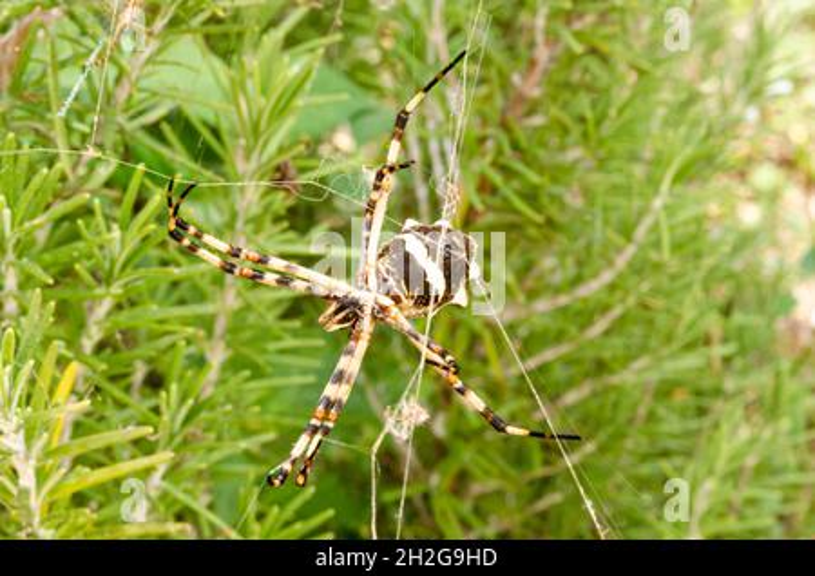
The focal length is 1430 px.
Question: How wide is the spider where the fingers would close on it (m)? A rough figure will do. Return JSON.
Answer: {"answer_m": 0.06}

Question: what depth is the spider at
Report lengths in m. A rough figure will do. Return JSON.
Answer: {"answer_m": 0.18}

